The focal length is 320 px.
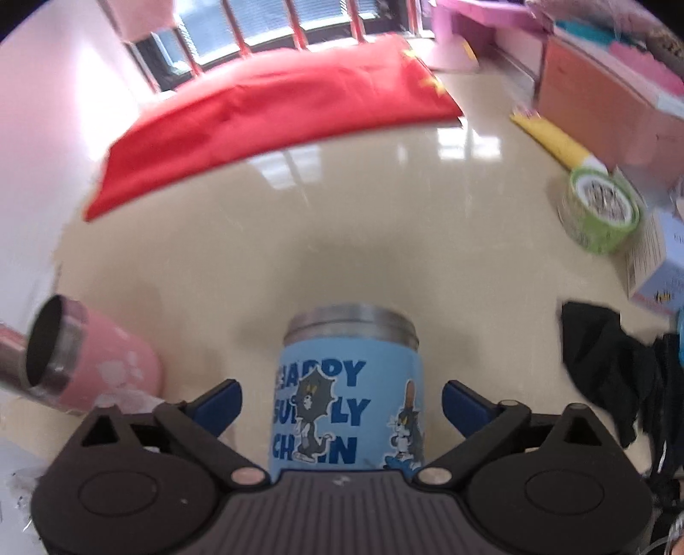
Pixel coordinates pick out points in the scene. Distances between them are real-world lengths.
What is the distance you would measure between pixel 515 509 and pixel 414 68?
546 millimetres

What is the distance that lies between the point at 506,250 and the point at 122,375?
320mm

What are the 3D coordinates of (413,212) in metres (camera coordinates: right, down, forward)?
(0.062, -0.085, 0.275)

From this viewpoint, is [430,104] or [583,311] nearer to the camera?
[583,311]

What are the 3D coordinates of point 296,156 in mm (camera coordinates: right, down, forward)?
(-58, -183, 351)

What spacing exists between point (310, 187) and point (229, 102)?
0.28m

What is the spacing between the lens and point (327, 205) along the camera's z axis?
0.987 feet

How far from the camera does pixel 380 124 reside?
1.134ft

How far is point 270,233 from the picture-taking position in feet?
0.98

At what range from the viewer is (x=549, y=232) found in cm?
23.9

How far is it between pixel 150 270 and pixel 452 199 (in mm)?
334

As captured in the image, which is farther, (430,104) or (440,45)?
(440,45)

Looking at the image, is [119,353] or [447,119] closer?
[119,353]

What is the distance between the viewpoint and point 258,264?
0.28 metres

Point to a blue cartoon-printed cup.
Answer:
(349, 393)

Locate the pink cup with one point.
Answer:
[92, 359]

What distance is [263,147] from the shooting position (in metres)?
0.37

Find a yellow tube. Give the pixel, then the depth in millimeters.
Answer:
(556, 143), 267 millimeters

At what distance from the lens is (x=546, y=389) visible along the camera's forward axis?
0.609 feet

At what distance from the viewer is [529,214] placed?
252mm

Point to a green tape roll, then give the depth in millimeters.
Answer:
(601, 211), 196 millimeters
